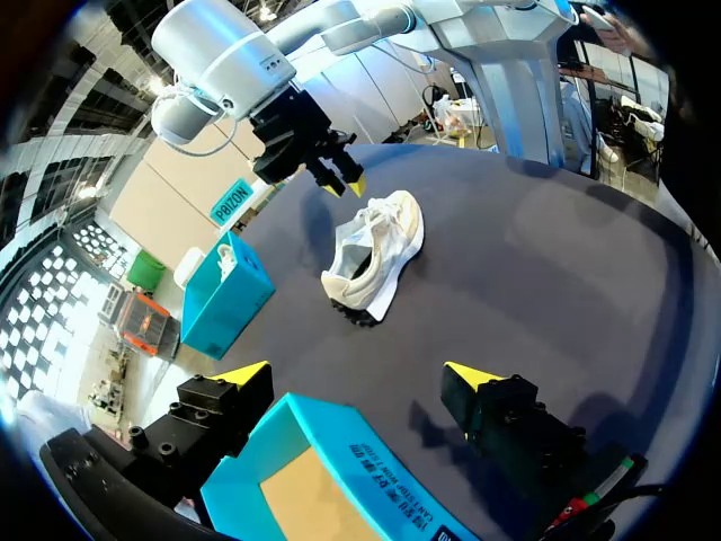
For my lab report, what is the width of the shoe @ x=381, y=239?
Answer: 136 mm
